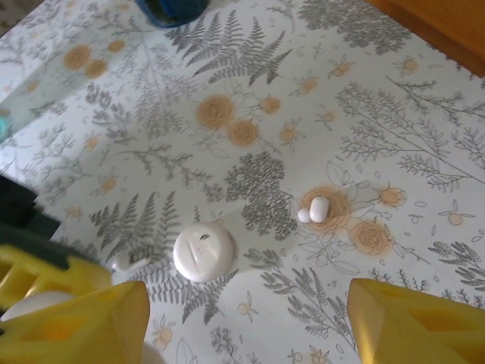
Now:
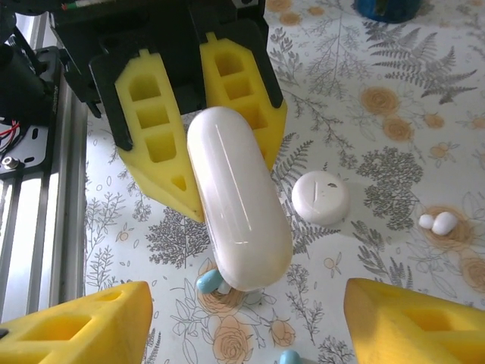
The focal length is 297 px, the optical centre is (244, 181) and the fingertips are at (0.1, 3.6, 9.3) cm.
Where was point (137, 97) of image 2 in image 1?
out of view
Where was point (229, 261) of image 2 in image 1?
out of view
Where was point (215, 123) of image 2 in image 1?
out of view
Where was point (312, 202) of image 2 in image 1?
[194, 265]
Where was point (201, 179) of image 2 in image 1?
out of view
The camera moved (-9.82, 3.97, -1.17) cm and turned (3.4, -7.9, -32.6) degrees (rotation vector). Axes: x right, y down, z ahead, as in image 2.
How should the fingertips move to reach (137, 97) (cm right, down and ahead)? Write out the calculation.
Same point in image 1: out of view, so can't triangulate
Estimated depth ≈ 11.3 cm
Right of the camera = (x - centre x) × depth / focal length = (137 - 244) × 11.3 / 297 = -4.1 cm
Down from the camera = (y - centre y) × depth / focal length = (97 - 181) × 11.3 / 297 = -3.2 cm
Offset = (right, down, depth) - fingertips = (-4.1, -3.2, 11.3) - (0.1, 3.6, 9.3) = (-4.2, -6.8, 2.0) cm
Between the fingers? no
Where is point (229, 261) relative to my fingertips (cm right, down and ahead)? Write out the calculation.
Same point in image 1: out of view, so can't triangulate
Estimated depth ≈ 8.4 cm
Right of the camera = (x - centre x) × depth / focal length = (229 - 244) × 8.4 / 297 = -0.4 cm
Down from the camera = (y - centre y) × depth / focal length = (261 - 181) × 8.4 / 297 = 2.3 cm
Offset = (right, down, depth) - fingertips = (-0.4, 2.3, 8.4) - (0.1, 3.6, 9.3) = (-0.5, -1.3, -0.9) cm
Between the fingers? maybe
